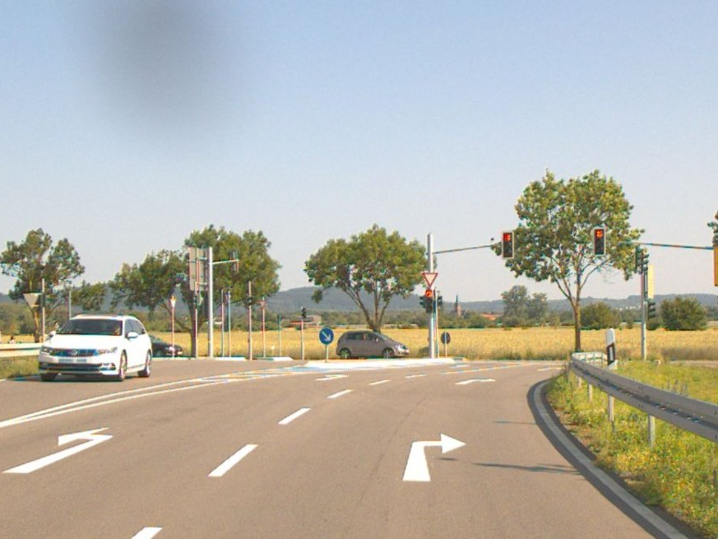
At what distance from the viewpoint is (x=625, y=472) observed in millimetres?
12914

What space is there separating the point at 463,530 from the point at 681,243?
55.3m

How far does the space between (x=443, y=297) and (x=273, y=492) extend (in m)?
55.8

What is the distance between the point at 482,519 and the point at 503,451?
17.4 feet

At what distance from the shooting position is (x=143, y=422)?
18337 millimetres

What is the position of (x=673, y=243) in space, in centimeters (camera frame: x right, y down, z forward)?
(1493, -115, 6275)

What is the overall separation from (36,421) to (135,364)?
490 inches

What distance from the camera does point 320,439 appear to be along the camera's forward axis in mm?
16059

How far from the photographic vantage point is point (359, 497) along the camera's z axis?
36.1ft

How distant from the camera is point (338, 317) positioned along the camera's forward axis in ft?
162

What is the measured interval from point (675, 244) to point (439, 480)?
52585 millimetres

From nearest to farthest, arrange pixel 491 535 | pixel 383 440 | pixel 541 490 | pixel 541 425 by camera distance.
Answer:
pixel 491 535, pixel 541 490, pixel 383 440, pixel 541 425

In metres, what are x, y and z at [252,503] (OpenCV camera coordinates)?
(-0.85, 1.78, 10.61)

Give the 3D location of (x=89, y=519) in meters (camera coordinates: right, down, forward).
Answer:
(-1.97, 1.75, 9.76)

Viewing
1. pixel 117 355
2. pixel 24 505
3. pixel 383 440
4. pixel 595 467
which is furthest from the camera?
pixel 117 355

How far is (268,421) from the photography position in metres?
18.8

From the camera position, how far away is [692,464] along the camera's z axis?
1193 cm

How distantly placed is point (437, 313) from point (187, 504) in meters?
54.1

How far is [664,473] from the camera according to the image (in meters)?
11.9

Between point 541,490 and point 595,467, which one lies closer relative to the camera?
point 541,490

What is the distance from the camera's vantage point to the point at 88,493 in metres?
11.2

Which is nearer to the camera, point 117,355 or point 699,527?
point 699,527

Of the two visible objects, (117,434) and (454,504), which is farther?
(117,434)
